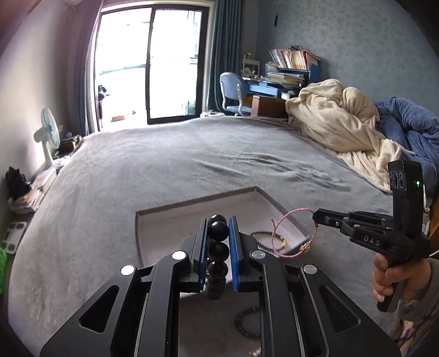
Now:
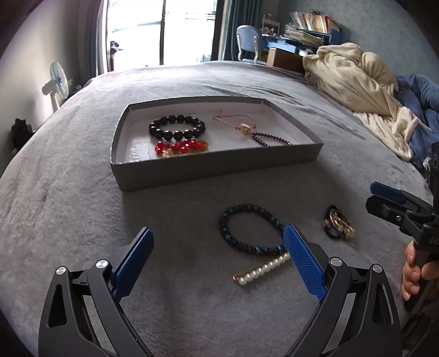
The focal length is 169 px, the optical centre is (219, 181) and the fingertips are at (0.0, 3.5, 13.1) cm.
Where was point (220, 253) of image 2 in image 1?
[239, 342]
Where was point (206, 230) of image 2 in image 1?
[228, 329]
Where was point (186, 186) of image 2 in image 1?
[207, 300]
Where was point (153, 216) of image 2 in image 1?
[191, 325]
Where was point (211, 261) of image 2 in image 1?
[235, 347]
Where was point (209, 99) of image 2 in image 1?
[207, 199]
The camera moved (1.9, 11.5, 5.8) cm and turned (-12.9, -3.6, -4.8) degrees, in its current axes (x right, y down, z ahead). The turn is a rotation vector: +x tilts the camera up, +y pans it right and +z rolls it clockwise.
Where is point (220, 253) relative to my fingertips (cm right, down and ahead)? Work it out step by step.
Same point in image 1: (239, 342)
Lens distortion: too large to triangulate
Estimated depth ~ 12.7 cm
Right of the camera ~ 0.1 cm
Down from the camera ~ 5.8 cm
Offset = (right, down, depth) - fingertips = (0.1, 5.8, 12.7) - (0.0, 3.5, 13.1) = (0.1, 2.3, -0.4) cm
Is that point where the fingertips would close? no
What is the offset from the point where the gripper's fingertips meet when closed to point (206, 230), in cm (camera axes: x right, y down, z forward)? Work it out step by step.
Same point in image 1: (228, 329)
Lens distortion: too large to triangulate
Estimated depth ~ 14.1 cm
Right of the camera = (x - centre x) * depth / focal length = (206 - 219) * 14.1 / 169 = -1.1 cm
Down from the camera = (y - centre y) * depth / focal length = (230 - 181) * 14.1 / 169 = 4.1 cm
Offset = (right, down, depth) - fingertips = (-1.1, 4.1, 14.1) - (0.0, 3.5, 13.1) = (-1.1, 0.6, 1.0) cm
Is that point where the fingertips would close? maybe
